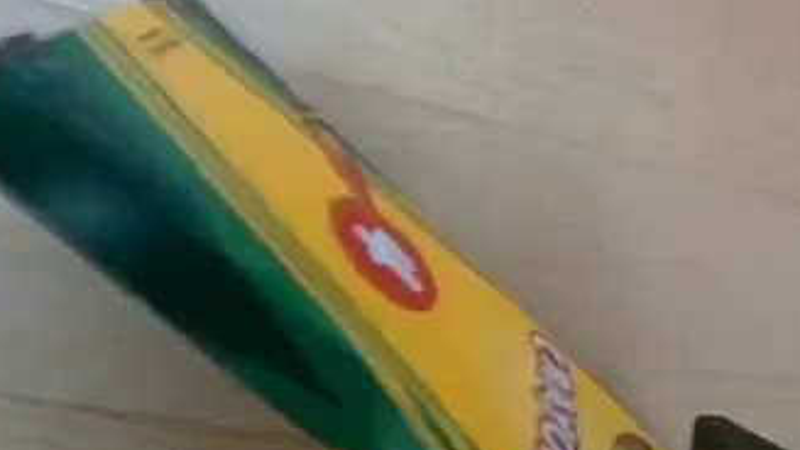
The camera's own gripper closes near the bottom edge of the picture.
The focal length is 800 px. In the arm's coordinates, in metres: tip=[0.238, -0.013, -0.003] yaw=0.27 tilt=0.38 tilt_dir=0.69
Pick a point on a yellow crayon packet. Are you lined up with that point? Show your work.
Yellow crayon packet: pixel (407, 390)
Spot straight below the gripper: (560, 446)
Offset right in the picture ≈ -0.028 m
Offset up in the picture ≈ 0.019 m
Picture right, in the arm's axes = (cos(yaw), sin(yaw)) = (cos(0.27), sin(0.27)) = (0.964, 0.267)
Picture up, in the arm's axes = (-sin(yaw), cos(yaw)) = (-0.267, 0.964)
Move = offset right · picture right + offset up · picture up = -0.028 · (0.964, 0.267) + 0.019 · (-0.267, 0.964) = (-0.032, 0.011) m
New position = tip + move = (0.238, -0.013) + (-0.032, 0.011) = (0.206, -0.002) m
Length of the move = √((-0.032)² + 0.011²) = 0.034 m
Lined up (within 0.02 m)? 0.034 ≥ 0.02, so no
